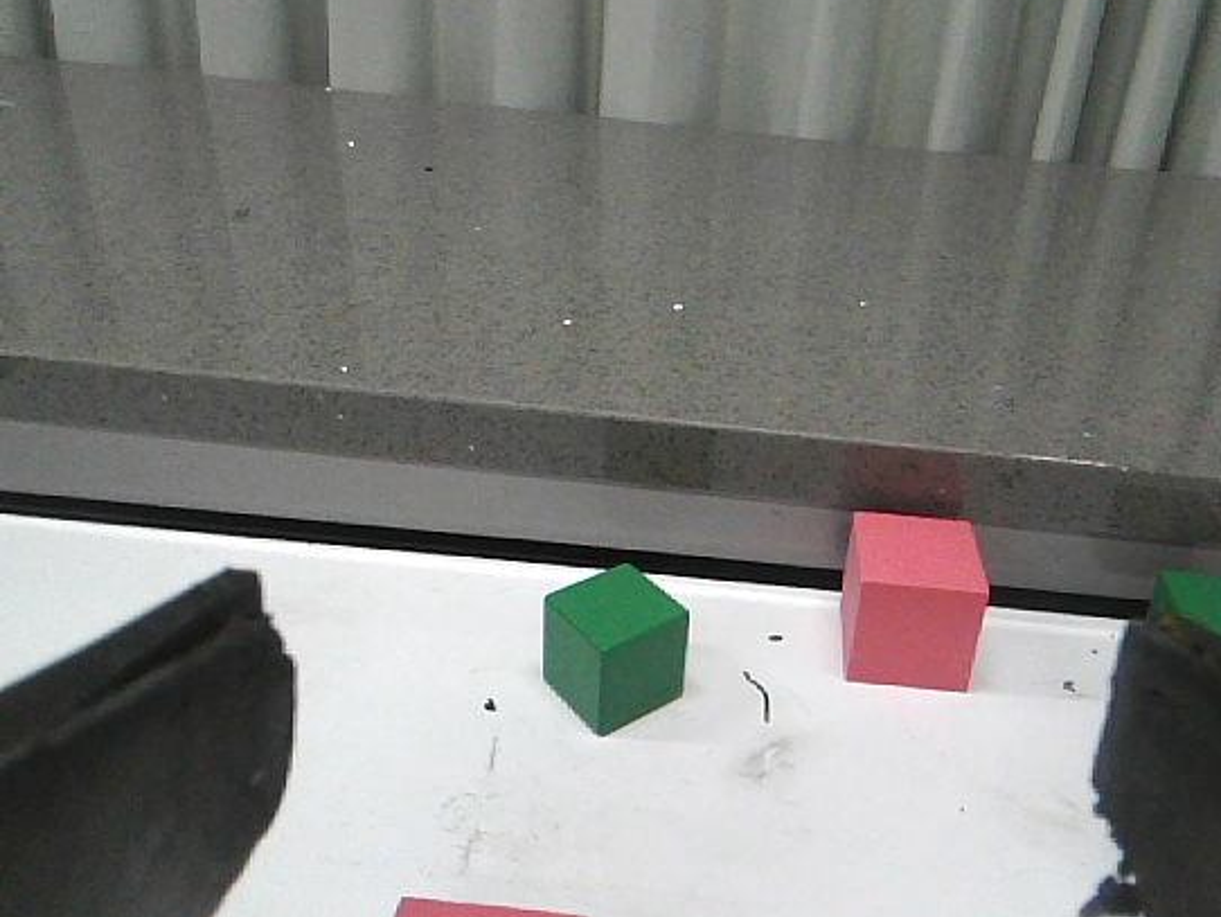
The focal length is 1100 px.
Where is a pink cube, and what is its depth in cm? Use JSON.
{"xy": [913, 586], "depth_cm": 50.6}
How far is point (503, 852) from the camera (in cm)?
43.1
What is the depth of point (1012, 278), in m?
0.785
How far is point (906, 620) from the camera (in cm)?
51.5
